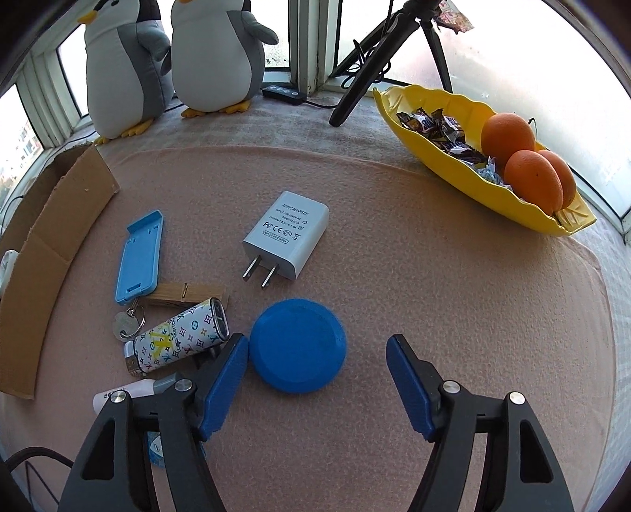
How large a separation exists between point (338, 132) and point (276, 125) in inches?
2.76

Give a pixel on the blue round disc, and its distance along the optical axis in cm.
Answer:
[299,345], 11.4 cm

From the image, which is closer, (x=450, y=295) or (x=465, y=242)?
(x=450, y=295)

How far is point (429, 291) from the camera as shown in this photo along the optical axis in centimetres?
14.7

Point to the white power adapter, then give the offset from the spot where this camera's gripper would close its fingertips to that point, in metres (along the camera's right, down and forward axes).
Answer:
(287, 235), offset (-0.018, -0.058, 0.006)

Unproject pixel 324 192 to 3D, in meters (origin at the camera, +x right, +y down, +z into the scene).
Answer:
(0.006, -0.063, 0.182)

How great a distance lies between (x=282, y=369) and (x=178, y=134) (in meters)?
0.300

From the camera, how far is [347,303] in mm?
142

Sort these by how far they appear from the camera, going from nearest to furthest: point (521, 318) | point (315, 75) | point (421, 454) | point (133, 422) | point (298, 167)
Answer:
point (133, 422) → point (421, 454) → point (521, 318) → point (298, 167) → point (315, 75)

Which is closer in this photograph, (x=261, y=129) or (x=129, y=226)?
(x=129, y=226)

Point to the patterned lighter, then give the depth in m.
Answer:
(182,341), 0.103 m

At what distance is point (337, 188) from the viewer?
0.185 m

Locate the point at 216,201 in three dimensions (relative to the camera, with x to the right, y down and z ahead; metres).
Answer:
(-0.079, -0.058, 0.176)

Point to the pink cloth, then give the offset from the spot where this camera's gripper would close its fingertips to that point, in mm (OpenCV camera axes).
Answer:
(434, 315), offset (73, -10, 11)

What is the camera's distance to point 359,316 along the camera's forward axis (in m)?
0.139

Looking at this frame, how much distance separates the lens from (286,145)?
0.705ft

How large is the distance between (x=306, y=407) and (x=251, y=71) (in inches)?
13.32

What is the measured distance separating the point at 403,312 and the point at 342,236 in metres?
0.065

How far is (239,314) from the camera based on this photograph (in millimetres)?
137

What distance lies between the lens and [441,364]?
0.126 m

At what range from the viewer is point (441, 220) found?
175mm
